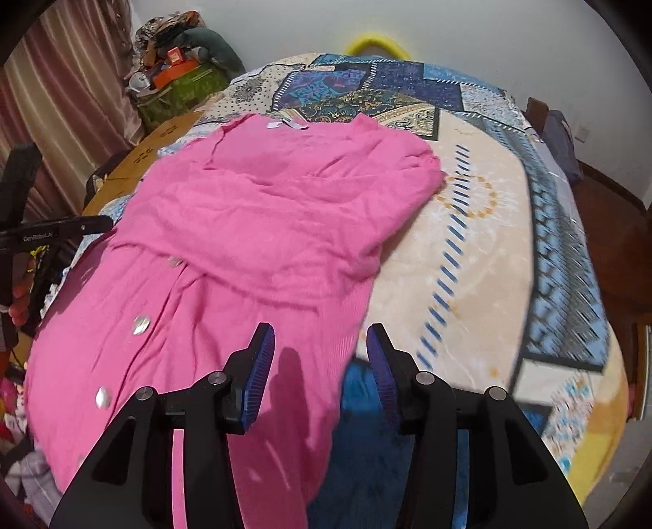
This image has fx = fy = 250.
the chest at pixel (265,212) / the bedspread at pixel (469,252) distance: 154 mm.
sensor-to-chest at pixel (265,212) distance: 190 mm.
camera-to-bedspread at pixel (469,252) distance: 151 mm.
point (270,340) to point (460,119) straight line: 302 mm.
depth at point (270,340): 101 mm.
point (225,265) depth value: 172 mm.
